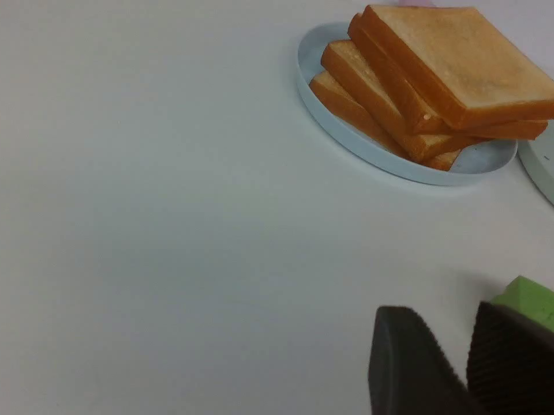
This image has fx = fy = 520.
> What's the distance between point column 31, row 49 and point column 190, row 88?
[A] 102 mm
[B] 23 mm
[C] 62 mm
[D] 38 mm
A
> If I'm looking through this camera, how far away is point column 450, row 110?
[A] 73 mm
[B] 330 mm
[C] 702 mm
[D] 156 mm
B
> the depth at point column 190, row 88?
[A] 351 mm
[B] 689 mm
A
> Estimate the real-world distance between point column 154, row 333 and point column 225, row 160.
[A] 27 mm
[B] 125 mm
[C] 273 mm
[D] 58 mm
B
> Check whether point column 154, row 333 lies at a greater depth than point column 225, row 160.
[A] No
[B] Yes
A
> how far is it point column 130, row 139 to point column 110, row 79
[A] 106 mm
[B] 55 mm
B
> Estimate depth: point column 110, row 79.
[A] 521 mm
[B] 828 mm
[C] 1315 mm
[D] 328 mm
D
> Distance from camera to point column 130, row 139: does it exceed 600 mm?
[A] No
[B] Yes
A
